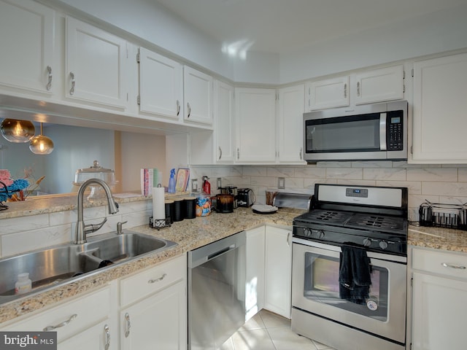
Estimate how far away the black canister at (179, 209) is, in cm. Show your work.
Endpoints: (178, 200), (178, 221)
True size ≈ 17.8 cm
Size in the image = 221 - 200 = 21 px
Focal length ≈ 250 px
Depth = focal length × true size / size in the image = 250 × 17.8 / 21 = 211.9 cm
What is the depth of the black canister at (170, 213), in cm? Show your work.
Endpoints: (170, 201), (170, 223)
True size ≈ 18.2 cm
Size in the image = 223 - 201 = 22 px
Depth = focal length × true size / size in the image = 250 × 18.2 / 22 = 206.8 cm
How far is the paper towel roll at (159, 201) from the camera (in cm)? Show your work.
Endpoints: (158, 186), (159, 219)
True size ≈ 24.2 cm
Size in the image = √((159 - 158)² + (219 - 186)²) = 33 px
Depth = focal length × true size / size in the image = 250 × 24.2 / 33 = 183.3 cm
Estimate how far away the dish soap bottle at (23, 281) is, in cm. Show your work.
Endpoints: (23, 272), (23, 293)
True size ≈ 9.8 cm
Size in the image = 293 - 272 = 21 px
Depth = focal length × true size / size in the image = 250 × 9.8 / 21 = 116.7 cm
